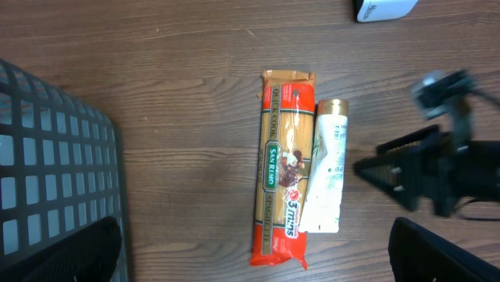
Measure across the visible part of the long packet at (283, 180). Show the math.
Real span: about 31.0 cm
Edges: (279, 263), (290, 71)
Span in the image = sqrt((290 - 279)^2 + (263 - 71)^2) = 192 px
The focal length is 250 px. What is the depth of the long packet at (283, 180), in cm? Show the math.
Depth = focal length * real span / span in the image = 250 * 31.0 / 192 = 40.4 cm
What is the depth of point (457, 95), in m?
0.22
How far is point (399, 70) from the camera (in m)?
0.44
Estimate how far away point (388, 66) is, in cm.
43.9
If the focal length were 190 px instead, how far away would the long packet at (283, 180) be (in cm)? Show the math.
Depth = focal length * real span / span in the image = 190 * 31.0 / 192 = 30.7 cm
